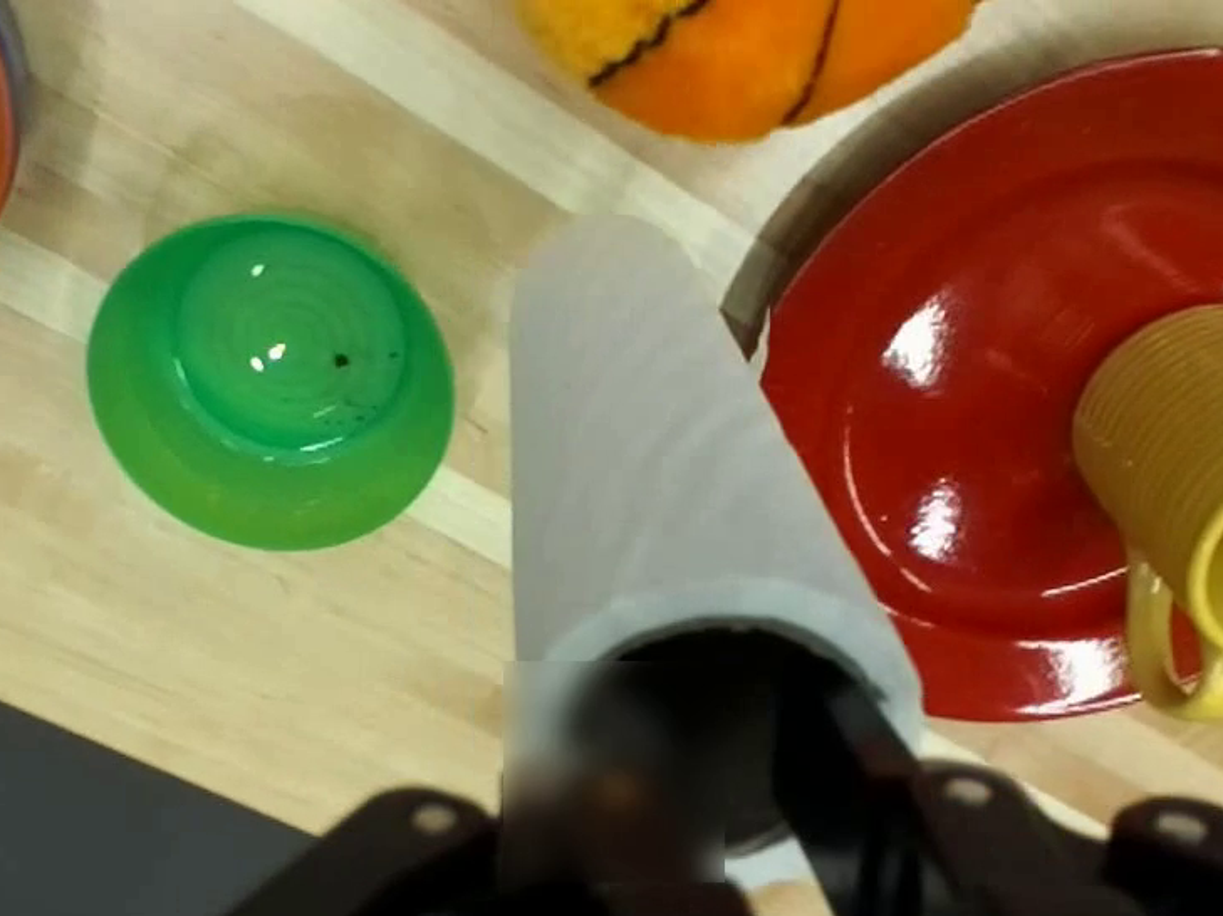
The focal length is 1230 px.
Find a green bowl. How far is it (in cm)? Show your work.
Pixel: (267, 510)
Edge pixels: (88, 383), (453, 383)
Apparent size = 453 - 88 = 365 px
True size ≈ 11.8 cm
Depth = focal length * true size / apparent size = 1230 * 11.8 / 365 = 39.8 cm
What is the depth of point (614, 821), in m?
0.120
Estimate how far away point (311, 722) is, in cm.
53.1
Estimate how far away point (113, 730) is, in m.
0.535
